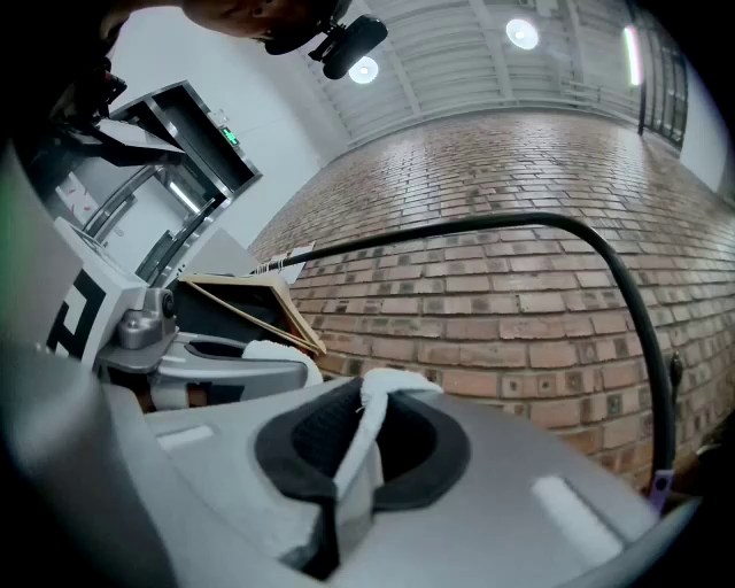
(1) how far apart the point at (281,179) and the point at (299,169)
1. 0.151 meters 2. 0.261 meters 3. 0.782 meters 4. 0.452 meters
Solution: 4.
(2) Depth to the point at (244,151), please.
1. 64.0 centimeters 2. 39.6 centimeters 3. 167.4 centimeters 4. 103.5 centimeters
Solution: 3.
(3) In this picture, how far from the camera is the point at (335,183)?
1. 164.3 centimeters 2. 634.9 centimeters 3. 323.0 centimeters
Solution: 1.
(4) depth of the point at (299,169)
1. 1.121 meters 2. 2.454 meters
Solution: 2.
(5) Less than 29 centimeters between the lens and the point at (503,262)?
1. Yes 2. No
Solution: 2.
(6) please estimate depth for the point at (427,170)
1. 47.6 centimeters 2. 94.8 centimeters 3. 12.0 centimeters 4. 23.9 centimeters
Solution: 2.
